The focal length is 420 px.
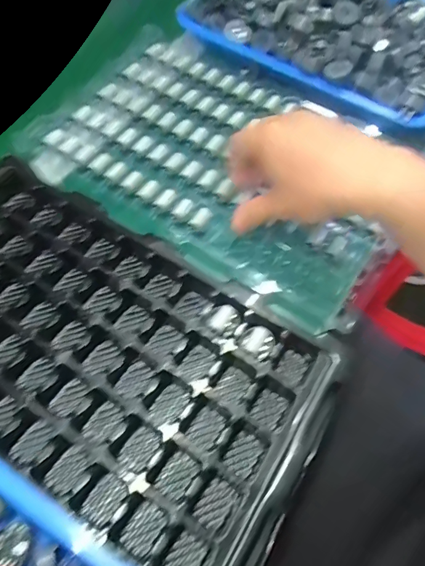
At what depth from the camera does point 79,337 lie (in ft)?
1.159

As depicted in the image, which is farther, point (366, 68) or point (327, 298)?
point (366, 68)

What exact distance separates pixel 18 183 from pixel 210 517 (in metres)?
0.328

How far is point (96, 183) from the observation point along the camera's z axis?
0.413m

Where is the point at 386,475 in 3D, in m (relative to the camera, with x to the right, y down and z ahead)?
(0.161, 0.179, 0.394)

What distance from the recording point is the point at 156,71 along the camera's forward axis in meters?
0.493

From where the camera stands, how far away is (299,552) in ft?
1.273

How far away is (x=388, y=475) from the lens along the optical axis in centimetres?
39.4

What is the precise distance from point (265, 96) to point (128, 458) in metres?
0.384

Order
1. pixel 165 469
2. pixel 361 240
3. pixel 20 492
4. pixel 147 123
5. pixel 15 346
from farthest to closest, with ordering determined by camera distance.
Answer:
pixel 147 123, pixel 361 240, pixel 15 346, pixel 165 469, pixel 20 492

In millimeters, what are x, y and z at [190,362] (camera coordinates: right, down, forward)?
(-18, 64, 345)

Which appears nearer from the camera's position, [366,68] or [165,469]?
[165,469]

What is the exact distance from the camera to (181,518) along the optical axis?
264mm

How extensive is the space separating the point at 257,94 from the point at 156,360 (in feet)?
1.043

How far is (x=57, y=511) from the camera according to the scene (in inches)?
10.36

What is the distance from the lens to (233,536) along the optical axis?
10.20 inches

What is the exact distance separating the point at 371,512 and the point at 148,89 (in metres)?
0.480

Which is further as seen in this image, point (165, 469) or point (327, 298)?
point (327, 298)

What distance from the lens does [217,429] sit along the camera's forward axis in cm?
31.8

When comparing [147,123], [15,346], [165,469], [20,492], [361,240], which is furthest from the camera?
[147,123]

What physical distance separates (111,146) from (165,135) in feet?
0.198

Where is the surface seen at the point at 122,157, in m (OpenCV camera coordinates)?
(-0.090, -0.125, 0.422)

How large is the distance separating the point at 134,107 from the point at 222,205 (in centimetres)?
15.6
